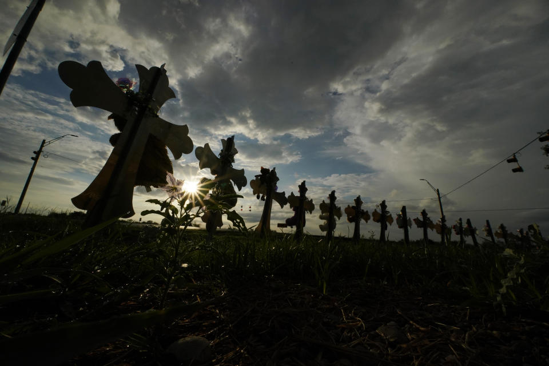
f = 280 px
The estimated depth of the green leaf at 68,241 from the camera is 0.39 m.
The small stone at 191,349 has a depth from the camera of 0.40 m.
From the lens, the point at 510,313 is about 0.46 m away.
The camera is separated from the point at 502,313 by 0.46 m.
The depth of the point at 246,269 is 0.59 m.
Going straight from the green leaf at 68,241 to the small stone at 191,349 covers 0.23 m.
